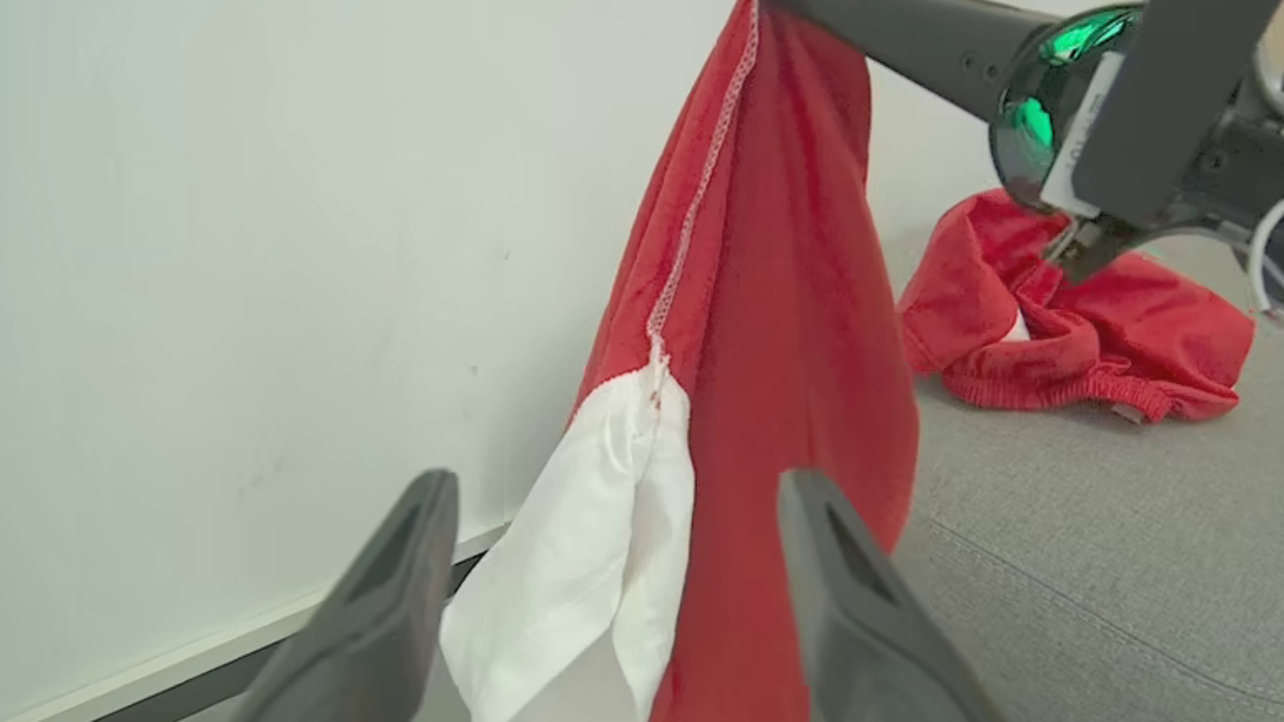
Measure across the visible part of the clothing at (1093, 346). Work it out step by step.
Real span ≈ 20.8 cm
Opposite edges: (920, 264), (1226, 410)
Span in the image = √((1226 - 920)² + (410 - 264)²) = 339 px
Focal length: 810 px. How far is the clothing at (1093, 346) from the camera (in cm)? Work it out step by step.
Depth = focal length · real span / span in the image = 810 · 20.8 / 339 = 49.7 cm
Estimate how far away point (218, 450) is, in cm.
62.1
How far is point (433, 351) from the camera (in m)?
0.710
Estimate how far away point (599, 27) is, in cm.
67.0
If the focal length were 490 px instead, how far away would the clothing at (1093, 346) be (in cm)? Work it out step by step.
Depth = focal length · real span / span in the image = 490 · 20.8 / 339 = 30.1 cm
